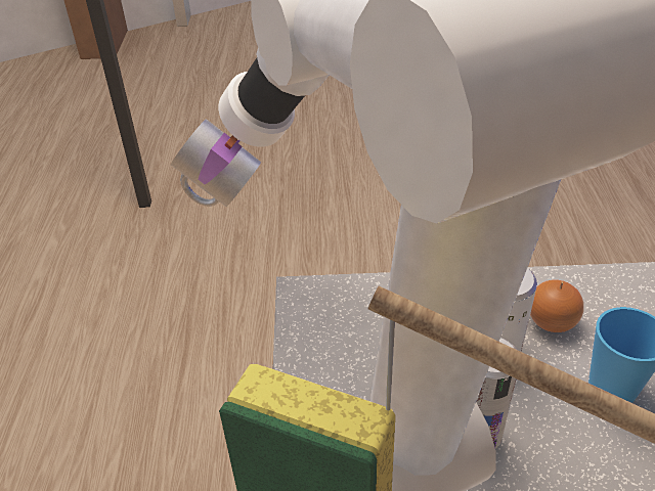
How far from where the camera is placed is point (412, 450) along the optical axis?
1.670ft

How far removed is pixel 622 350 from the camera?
78.7 cm

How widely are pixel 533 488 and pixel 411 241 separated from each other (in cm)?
44.4

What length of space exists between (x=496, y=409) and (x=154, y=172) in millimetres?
2149

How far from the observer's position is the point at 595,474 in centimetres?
70.9

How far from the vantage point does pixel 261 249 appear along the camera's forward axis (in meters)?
2.27

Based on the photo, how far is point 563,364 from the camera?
81.7 centimetres

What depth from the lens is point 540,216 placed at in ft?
1.11

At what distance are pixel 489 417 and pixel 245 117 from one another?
16.06 inches

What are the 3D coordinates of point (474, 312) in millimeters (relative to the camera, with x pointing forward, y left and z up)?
(382, -81, -37)

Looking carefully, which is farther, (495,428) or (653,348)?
(653,348)

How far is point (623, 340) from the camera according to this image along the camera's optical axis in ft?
2.56

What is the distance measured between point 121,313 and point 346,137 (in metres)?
1.17

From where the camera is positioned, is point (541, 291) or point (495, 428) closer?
point (495, 428)

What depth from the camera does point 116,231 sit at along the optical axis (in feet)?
7.73

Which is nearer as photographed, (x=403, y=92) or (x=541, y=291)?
(x=403, y=92)

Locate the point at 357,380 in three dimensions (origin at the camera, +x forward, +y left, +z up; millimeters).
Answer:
(809, -35, -157)

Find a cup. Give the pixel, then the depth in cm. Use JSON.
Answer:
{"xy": [630, 342], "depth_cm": 77.7}

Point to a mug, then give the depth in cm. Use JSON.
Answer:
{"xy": [225, 179], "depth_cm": 87.1}
